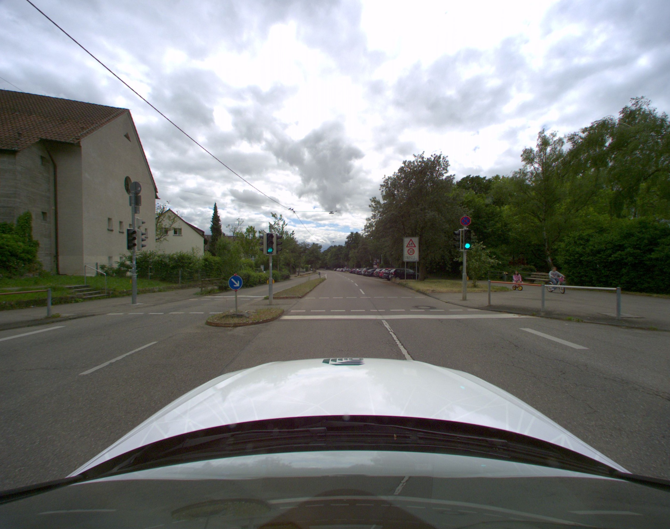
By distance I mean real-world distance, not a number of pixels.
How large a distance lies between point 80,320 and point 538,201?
31.2 m

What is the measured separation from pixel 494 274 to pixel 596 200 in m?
11.0

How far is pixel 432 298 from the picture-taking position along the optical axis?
11.8 metres

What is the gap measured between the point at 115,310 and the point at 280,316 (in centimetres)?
673

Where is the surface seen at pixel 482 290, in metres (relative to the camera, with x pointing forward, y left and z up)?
(13.96, -7.97, -1.50)

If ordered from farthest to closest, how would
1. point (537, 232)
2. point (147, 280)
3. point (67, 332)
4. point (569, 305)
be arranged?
point (537, 232), point (147, 280), point (569, 305), point (67, 332)

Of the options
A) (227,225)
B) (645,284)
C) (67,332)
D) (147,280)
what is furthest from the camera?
(227,225)

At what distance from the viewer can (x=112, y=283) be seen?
13.7 m

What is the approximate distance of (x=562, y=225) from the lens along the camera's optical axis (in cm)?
2223

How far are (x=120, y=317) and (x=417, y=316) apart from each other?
9424mm

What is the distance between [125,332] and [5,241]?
38.0ft

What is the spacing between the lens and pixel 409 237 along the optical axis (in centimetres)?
2107

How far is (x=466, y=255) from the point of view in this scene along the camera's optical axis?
53.7 feet

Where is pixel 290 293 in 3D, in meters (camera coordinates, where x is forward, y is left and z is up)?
(13.70, 2.71, -1.65)

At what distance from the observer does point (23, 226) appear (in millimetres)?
13481

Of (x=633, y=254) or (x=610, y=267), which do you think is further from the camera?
(x=610, y=267)

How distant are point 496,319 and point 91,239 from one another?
23.3 metres

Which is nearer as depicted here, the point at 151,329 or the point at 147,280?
the point at 151,329

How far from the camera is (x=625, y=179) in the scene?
39.8 ft

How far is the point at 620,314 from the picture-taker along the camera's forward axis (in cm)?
728

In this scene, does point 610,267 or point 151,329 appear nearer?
point 151,329

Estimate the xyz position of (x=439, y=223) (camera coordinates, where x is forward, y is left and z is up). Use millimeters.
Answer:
(18375, -7333, 2844)

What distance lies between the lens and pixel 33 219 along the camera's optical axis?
14.1m
